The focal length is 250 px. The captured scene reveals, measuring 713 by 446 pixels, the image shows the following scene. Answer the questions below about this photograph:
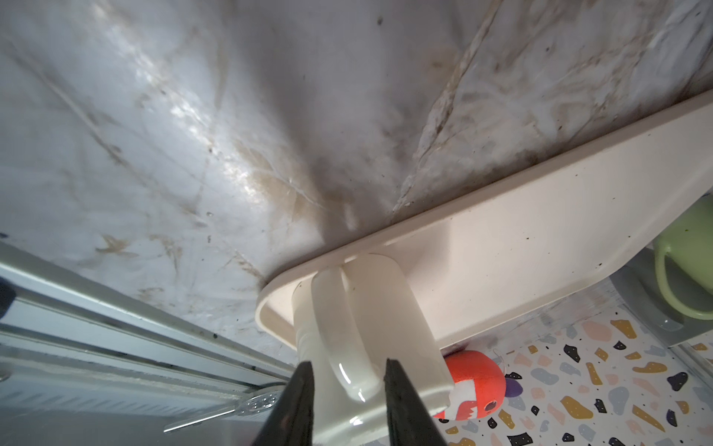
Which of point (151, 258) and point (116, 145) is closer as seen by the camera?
point (116, 145)

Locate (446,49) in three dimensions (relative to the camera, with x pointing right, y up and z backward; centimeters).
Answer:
(3.5, 6.3, -9.1)

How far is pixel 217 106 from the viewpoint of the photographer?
83 mm

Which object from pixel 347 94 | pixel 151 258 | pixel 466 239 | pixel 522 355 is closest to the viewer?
pixel 347 94

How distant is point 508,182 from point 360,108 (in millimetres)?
95

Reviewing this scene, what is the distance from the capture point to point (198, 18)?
0.221ft

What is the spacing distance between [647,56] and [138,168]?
0.225m

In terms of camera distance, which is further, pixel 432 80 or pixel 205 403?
pixel 205 403

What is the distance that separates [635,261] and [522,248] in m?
0.227

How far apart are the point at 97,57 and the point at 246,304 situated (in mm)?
132

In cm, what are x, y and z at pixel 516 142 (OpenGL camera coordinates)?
(8.8, 4.6, -13.3)

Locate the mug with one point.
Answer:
[385,309]

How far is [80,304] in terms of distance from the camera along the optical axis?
125 mm

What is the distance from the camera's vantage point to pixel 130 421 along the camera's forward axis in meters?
0.234

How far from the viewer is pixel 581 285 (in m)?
0.350

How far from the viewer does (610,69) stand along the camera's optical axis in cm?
11.7

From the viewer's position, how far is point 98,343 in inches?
5.92

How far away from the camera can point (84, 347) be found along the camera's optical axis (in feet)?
0.498
